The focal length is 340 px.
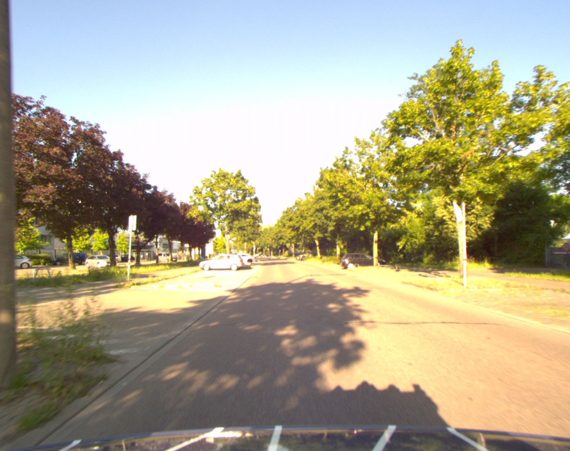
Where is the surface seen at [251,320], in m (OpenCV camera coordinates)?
(-0.88, 2.43, 8.31)

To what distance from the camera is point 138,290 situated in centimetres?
1415

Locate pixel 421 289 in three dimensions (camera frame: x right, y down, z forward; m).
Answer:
(5.83, 2.79, 14.35)

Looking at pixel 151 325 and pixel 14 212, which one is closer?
pixel 151 325

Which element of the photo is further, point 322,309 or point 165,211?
point 165,211

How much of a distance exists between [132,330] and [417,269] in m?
23.8

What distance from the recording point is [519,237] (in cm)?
2731

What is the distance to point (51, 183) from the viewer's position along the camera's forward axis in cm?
2063

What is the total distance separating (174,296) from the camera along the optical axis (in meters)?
12.7

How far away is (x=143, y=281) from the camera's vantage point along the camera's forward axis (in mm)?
17991

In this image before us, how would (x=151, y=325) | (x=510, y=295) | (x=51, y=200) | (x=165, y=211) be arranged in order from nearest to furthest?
(x=151, y=325) → (x=510, y=295) → (x=51, y=200) → (x=165, y=211)

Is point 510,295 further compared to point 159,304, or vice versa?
point 510,295

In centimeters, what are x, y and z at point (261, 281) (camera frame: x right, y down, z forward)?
(-146, 344, 2025)

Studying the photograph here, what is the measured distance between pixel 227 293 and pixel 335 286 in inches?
209

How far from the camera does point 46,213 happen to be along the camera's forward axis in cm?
2104

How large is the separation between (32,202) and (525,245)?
3414 cm

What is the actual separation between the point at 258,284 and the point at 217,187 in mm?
19802

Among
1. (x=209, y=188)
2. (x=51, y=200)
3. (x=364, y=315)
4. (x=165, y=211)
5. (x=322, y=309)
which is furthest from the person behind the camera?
(x=165, y=211)

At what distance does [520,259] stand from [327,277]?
1666 centimetres

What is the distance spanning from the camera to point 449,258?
102 ft

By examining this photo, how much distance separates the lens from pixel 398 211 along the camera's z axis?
83.1ft

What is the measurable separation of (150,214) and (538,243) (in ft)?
109

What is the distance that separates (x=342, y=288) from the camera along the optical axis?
603 inches
